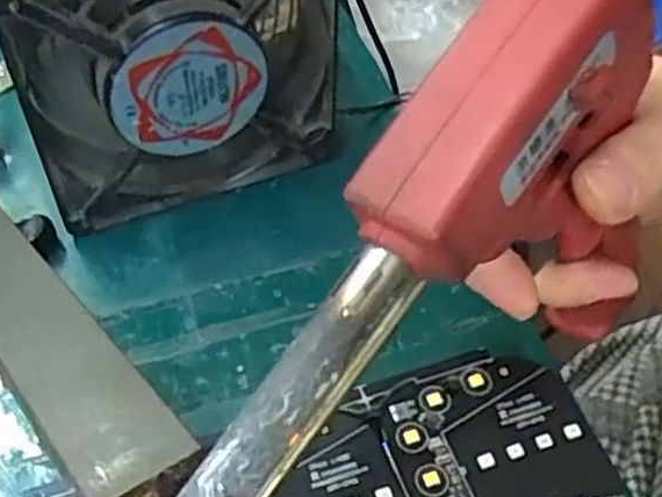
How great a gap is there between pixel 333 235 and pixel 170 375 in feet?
0.297

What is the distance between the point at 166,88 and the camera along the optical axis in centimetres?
29.7

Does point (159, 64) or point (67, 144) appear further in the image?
point (67, 144)

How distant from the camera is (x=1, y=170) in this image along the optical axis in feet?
1.160

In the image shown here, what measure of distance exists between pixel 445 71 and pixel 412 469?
10.3cm

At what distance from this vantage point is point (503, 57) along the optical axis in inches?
7.08

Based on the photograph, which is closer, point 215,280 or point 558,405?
point 558,405

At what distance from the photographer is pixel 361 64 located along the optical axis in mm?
416

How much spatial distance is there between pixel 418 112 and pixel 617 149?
0.056 meters

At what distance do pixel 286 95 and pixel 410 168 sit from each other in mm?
189

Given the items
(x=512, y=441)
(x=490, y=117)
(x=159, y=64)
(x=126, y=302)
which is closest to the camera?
(x=490, y=117)

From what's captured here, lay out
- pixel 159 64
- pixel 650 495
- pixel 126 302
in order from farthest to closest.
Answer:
1. pixel 650 495
2. pixel 126 302
3. pixel 159 64

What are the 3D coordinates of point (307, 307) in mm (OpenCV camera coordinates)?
(-9, 23, 316)

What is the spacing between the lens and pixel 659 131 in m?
0.212

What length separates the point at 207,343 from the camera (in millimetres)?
304

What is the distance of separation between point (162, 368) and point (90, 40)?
0.393 feet

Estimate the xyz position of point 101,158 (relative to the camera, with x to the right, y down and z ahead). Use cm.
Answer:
(-9.8, -3.9, 34.3)

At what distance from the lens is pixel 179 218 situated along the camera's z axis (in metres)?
0.342

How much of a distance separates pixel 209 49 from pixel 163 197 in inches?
3.07

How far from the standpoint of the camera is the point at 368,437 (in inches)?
8.70

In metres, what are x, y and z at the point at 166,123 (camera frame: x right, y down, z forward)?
(-0.063, -0.048, 0.309)

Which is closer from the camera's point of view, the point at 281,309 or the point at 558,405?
the point at 558,405

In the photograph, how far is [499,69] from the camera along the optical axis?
17.9 centimetres
